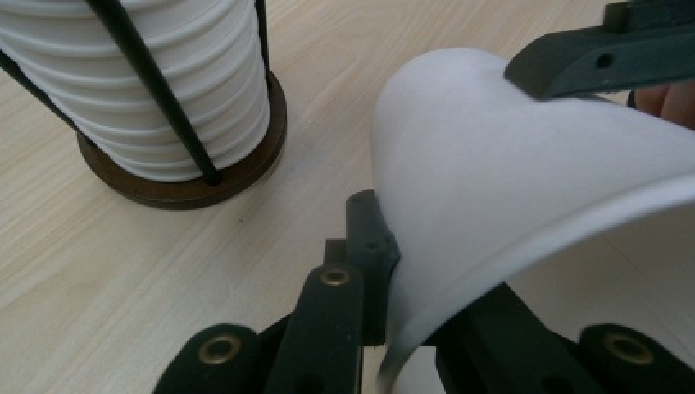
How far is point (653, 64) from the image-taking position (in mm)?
90

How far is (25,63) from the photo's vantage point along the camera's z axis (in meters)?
0.111

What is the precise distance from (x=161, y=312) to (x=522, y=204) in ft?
0.523

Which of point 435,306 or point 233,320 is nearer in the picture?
point 435,306

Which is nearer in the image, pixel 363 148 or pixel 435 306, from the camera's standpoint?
pixel 435 306

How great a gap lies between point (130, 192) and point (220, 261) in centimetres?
5.4

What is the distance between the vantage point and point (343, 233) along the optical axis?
0.605 ft

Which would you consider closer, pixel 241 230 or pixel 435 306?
pixel 435 306

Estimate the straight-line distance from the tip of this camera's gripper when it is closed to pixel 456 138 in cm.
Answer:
4.3

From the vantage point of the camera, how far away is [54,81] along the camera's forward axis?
0.117 meters

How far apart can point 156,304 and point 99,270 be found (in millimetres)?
33

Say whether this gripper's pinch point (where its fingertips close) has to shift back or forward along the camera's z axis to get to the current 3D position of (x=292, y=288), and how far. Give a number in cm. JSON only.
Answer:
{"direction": "forward", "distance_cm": 5.7}

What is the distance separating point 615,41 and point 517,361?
83 millimetres

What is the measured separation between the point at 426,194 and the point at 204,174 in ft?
0.403

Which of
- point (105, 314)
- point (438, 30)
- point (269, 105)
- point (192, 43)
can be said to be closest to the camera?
point (192, 43)

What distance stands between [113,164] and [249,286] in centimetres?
9.0

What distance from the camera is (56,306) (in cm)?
15.6

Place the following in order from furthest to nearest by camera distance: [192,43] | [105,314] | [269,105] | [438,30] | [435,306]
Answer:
[438,30]
[269,105]
[105,314]
[192,43]
[435,306]

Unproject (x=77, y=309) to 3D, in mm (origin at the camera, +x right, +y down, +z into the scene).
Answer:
(-120, 50, 157)

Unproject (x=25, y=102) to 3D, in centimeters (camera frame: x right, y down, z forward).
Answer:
(-18.0, -5.3, 19.7)

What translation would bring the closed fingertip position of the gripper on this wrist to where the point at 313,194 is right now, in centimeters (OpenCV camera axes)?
(-2.8, -0.9, 7.9)

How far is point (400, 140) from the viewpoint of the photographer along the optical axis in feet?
0.318

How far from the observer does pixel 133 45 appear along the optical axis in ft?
0.314

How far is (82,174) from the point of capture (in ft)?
0.600

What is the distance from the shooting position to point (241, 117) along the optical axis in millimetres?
159

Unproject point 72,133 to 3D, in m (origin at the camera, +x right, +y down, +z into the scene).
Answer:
(-0.150, -0.035, 0.192)

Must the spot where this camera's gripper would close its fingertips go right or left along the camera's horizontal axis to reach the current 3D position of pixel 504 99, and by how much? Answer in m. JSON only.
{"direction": "right", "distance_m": 0.026}
